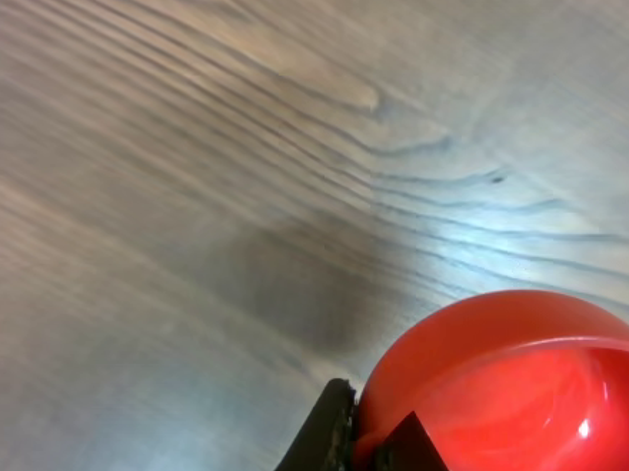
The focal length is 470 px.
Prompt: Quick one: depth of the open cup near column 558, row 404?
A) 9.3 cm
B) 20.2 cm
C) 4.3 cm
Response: A

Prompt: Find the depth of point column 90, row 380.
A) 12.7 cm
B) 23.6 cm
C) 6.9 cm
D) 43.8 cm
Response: B

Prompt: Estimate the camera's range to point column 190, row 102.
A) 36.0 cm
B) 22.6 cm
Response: B

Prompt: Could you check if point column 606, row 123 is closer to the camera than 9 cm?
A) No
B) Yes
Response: A

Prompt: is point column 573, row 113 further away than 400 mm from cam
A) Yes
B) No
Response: B

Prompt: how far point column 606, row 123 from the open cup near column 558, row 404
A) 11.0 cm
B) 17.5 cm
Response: B

